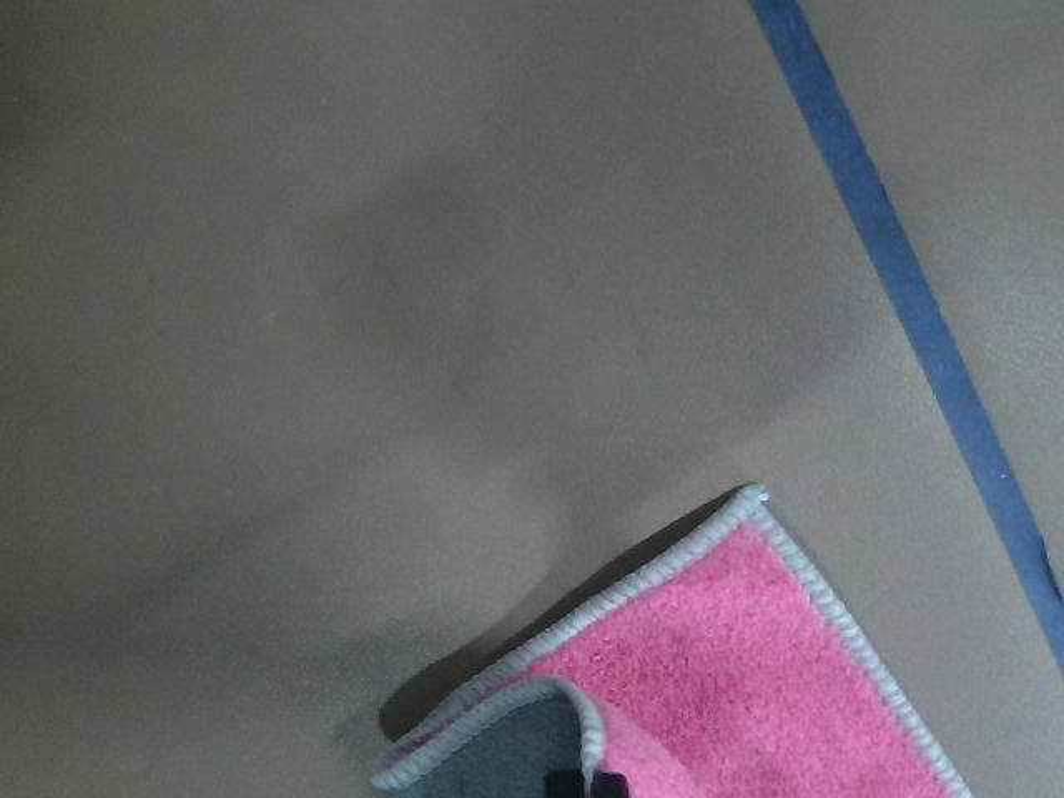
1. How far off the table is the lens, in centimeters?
approximately 18.7 cm
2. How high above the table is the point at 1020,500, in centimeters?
approximately 0.0 cm
